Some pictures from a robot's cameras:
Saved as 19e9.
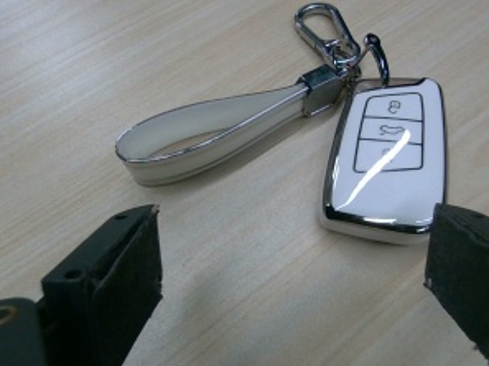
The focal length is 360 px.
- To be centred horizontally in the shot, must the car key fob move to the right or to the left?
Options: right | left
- left
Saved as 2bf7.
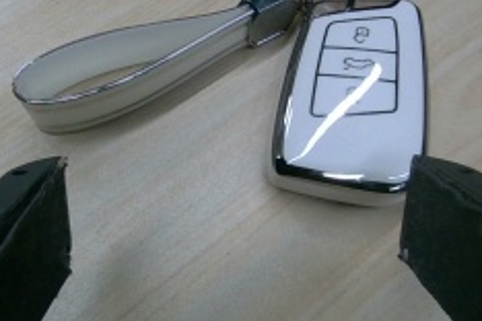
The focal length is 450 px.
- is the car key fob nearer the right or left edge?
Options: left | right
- right
